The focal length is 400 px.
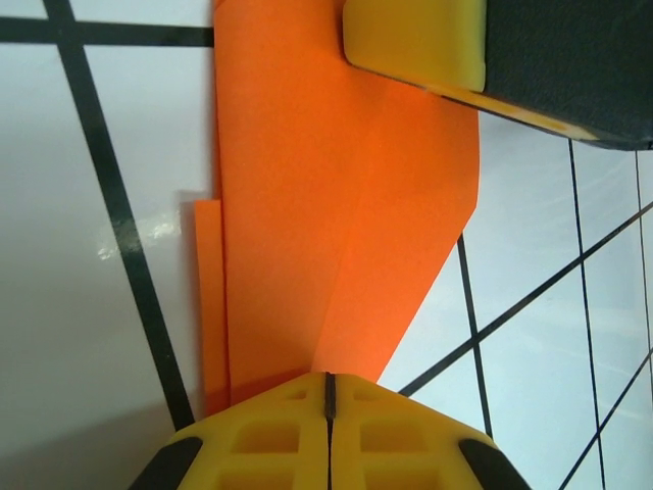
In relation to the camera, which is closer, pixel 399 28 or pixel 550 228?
pixel 399 28

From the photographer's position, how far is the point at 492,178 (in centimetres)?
14.9

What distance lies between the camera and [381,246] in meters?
0.112

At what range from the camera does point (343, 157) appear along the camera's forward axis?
102 mm

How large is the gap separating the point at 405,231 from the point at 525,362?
0.307 ft

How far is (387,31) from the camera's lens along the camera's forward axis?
8.9 centimetres

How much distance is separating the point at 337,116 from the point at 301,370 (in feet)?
0.204

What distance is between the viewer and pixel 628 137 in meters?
0.076

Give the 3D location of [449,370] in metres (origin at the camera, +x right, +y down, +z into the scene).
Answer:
(0.042, 0.041, 0.134)

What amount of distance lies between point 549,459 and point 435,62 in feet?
0.608

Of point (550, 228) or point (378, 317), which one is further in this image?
point (550, 228)

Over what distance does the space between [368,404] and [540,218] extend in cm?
13.6

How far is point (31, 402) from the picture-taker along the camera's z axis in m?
0.065

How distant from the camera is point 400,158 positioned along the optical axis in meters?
0.116

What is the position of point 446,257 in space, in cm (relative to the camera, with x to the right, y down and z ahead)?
(4.0, 0.3, 13.1)

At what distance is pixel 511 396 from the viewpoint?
0.160 meters

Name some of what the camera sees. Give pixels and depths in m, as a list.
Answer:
- paper (327,204): 0.098 m
